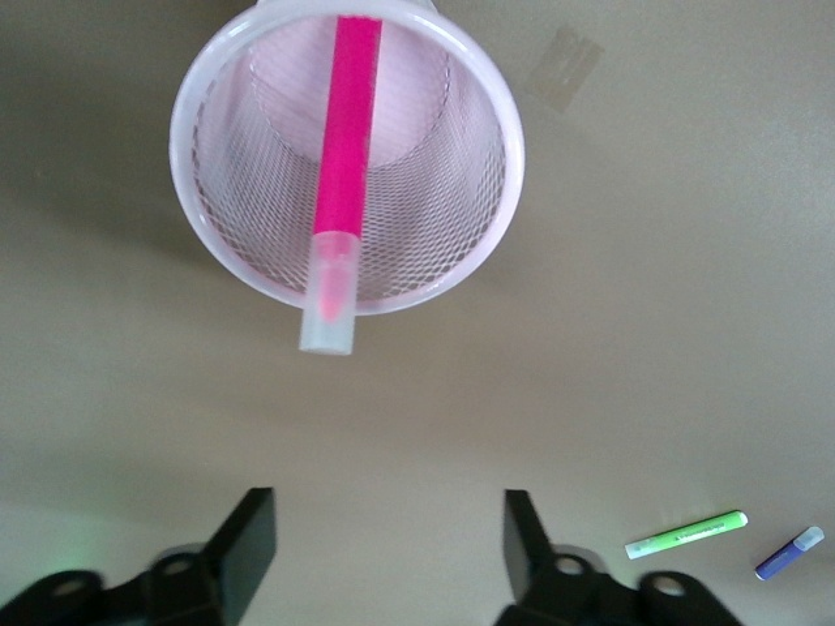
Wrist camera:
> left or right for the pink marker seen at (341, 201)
Left for the pink marker seen at (341, 201).
